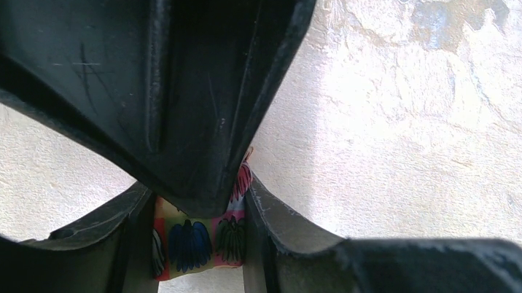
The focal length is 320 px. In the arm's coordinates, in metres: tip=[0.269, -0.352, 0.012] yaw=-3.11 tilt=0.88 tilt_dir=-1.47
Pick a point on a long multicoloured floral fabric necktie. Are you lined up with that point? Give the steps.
Long multicoloured floral fabric necktie: at (198, 245)
Where the gripper would land, going straight down: (205, 169)
Offset right in the image: about 0.002 m
Offset up in the image: about -0.023 m
Image right, in the arm's axes = (cos(yaw), sin(yaw)) = (cos(-3.11), sin(-3.11)) = (-1.000, -0.032)
Image up, in the arm's axes = (-sin(yaw), cos(yaw)) = (0.032, -1.000)
Move = offset right * image right + offset up * image up = 0.002 * (-1.000, -0.032) + (-0.023) * (0.032, -1.000) = (-0.003, 0.023) m
Target = tip + move = (0.269, -0.352) + (-0.003, 0.023) = (0.266, -0.329) m
Length of the move = sqrt((-0.003)^2 + 0.023^2) = 0.023 m
Lined up (within 0.02 m)? 0.023 >= 0.02, so no
